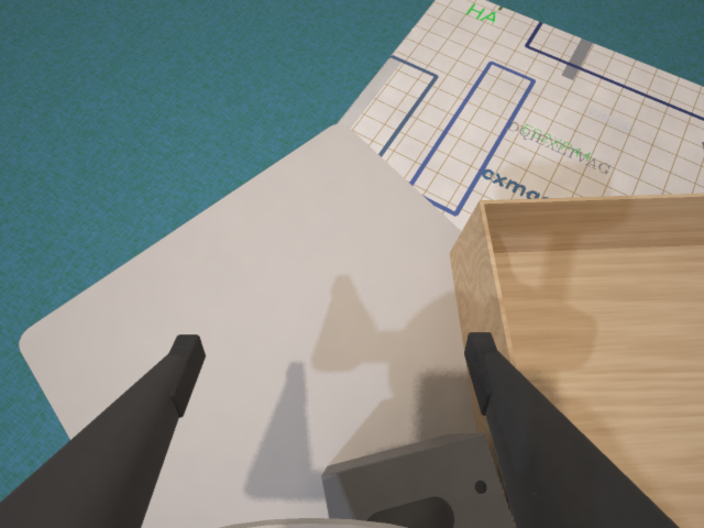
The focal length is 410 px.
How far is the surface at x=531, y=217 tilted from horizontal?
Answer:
about 90 deg
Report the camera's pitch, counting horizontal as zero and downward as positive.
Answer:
about 67 deg
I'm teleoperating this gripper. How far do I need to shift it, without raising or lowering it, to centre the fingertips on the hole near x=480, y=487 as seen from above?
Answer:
about 7.7 cm
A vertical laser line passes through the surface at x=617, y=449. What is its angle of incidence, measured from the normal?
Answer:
about 0 deg
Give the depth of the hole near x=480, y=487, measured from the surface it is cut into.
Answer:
about 0.4 cm
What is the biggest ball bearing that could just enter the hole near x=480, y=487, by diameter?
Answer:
about 0.5 cm
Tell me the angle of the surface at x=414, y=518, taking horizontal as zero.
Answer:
about 0 deg
